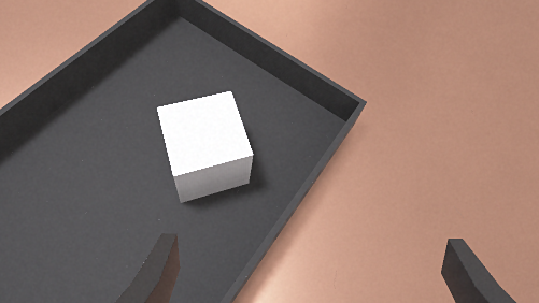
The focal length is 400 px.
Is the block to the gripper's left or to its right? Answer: Left
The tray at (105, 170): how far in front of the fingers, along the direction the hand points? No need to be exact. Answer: 13cm
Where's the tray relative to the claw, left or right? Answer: Left
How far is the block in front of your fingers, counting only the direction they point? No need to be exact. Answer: 11cm
